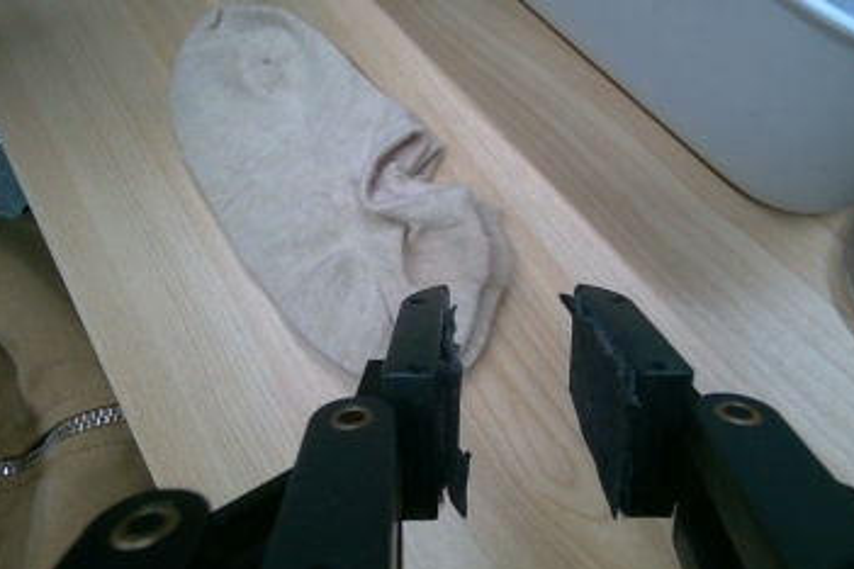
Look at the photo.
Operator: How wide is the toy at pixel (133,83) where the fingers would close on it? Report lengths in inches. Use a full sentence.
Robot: I can't see the toy here.
Operator: Find the sock and give the pixel.
Robot: (317,183)
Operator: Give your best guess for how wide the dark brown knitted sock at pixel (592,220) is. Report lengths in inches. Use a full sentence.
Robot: I can't answer that: there isn't a dark brown knitted sock in the photo.
